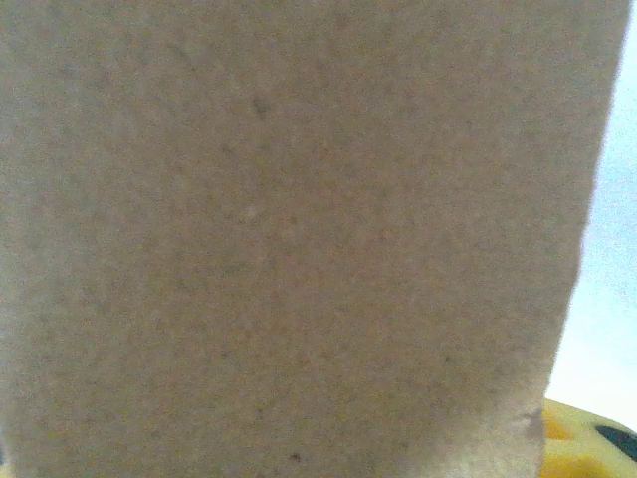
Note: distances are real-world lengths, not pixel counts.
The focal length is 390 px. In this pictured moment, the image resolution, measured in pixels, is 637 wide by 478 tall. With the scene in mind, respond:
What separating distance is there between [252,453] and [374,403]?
0.02 meters

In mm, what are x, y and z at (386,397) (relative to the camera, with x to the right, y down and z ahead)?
(9, 21, 52)

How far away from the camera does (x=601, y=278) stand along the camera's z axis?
0.932ft

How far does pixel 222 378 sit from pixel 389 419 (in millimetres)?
23

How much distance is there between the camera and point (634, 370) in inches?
10.30

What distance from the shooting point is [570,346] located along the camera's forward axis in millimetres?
306

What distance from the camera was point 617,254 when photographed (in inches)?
10.77

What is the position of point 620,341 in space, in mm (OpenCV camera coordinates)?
(212, 71, 270)

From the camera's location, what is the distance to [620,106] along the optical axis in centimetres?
27.4

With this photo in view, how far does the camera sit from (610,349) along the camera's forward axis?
27.6 centimetres

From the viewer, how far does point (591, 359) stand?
29.0 cm

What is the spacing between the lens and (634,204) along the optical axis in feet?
0.86

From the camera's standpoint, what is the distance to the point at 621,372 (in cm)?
26.9

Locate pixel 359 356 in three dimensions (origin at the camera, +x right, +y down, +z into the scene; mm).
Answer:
(5, 15, 50)
